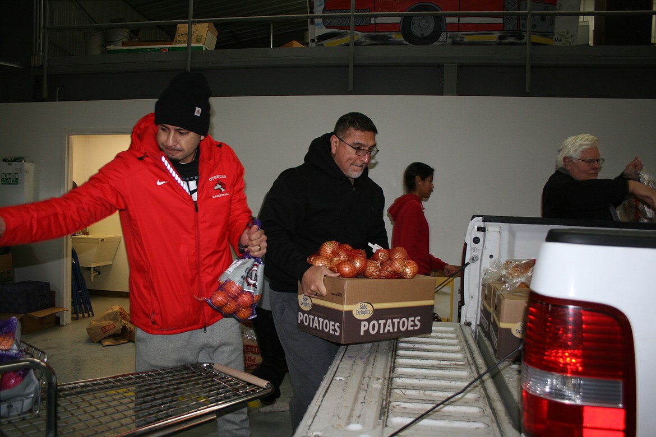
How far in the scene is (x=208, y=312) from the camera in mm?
1944

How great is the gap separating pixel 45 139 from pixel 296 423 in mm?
5396

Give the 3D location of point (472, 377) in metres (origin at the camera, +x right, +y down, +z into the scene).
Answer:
(0.49, 0.54, 1.54)

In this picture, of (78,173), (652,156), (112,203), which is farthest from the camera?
(78,173)

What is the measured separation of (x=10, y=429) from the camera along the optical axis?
40.3 inches

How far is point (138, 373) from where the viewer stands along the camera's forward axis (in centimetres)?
143

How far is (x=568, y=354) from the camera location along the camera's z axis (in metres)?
0.79

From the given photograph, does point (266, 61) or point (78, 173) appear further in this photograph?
point (78, 173)

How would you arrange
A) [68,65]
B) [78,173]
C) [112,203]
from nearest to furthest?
1. [112,203]
2. [68,65]
3. [78,173]

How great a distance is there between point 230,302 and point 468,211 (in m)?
3.71

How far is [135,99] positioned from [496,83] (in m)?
4.24

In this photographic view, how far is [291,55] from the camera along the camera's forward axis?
17.1 feet

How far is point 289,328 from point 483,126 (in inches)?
145

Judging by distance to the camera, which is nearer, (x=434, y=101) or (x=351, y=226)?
(x=351, y=226)

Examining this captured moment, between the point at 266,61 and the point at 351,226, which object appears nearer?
the point at 351,226

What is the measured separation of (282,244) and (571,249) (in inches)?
55.3

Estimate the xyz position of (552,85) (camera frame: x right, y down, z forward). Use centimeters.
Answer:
(249, -148, 503)

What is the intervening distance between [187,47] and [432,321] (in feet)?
15.4

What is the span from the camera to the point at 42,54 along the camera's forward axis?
573cm

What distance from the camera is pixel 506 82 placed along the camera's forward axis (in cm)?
507

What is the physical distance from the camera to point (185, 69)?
536cm

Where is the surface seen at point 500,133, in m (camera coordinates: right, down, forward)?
(1.88, -0.92, 4.93)

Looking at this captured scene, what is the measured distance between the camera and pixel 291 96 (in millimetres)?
5203
